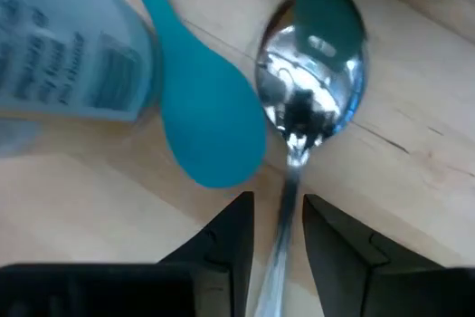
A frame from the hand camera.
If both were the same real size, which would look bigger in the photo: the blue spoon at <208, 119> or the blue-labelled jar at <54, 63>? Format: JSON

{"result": "the blue-labelled jar"}

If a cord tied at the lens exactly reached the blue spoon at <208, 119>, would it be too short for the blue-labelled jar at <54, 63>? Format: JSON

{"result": "no"}

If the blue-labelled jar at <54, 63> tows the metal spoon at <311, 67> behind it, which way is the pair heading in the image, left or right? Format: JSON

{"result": "left"}

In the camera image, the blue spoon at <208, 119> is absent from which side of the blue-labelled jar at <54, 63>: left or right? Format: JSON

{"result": "left"}

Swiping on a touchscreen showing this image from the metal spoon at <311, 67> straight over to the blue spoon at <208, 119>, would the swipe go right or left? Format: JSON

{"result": "left"}

